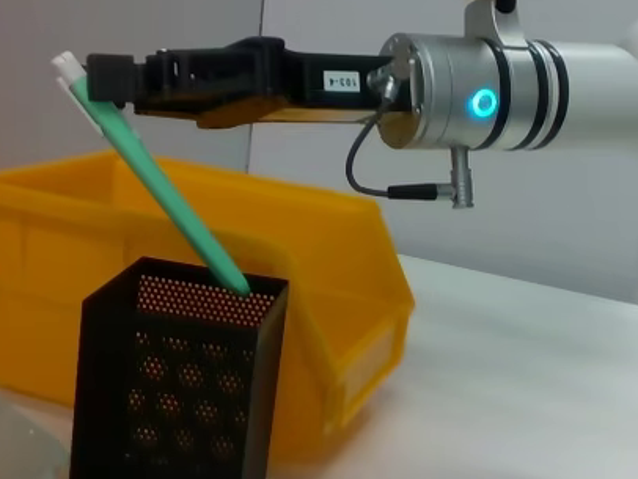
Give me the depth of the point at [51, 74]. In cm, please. I'd say 67.1 centimetres.
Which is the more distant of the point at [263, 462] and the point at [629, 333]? I think the point at [629, 333].
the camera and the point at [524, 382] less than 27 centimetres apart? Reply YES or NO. NO
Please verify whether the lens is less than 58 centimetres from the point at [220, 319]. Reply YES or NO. YES
